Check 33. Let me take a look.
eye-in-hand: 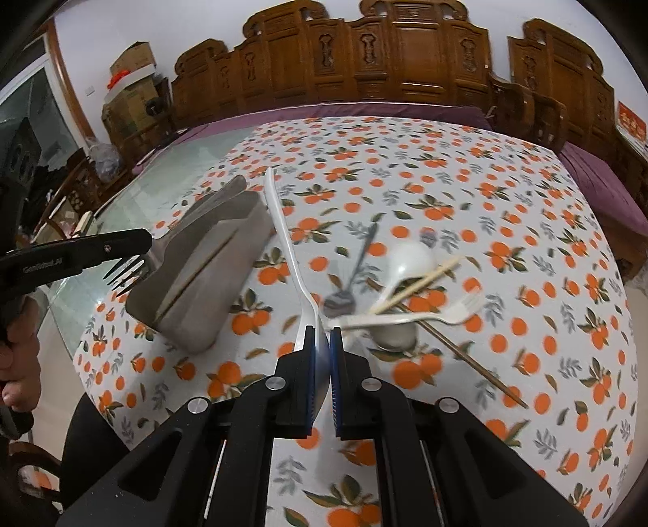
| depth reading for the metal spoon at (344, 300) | 24 centimeters |
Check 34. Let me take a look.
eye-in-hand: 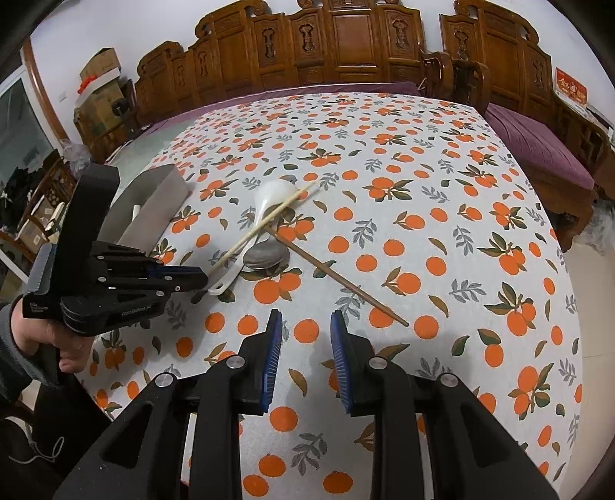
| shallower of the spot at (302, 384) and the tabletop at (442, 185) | the spot at (302, 384) |
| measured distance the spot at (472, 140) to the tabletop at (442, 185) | 19 centimeters |
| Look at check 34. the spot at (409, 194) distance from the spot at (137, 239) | 35 centimeters |
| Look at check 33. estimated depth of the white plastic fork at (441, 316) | 21 centimeters |
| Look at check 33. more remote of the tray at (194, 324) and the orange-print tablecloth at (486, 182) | the orange-print tablecloth |
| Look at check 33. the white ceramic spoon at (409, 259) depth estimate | 24 centimeters |
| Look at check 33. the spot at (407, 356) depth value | 20 centimeters |
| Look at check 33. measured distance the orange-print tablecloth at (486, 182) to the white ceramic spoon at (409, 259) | 24 centimeters |
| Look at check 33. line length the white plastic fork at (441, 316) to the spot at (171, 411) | 29 centimeters |
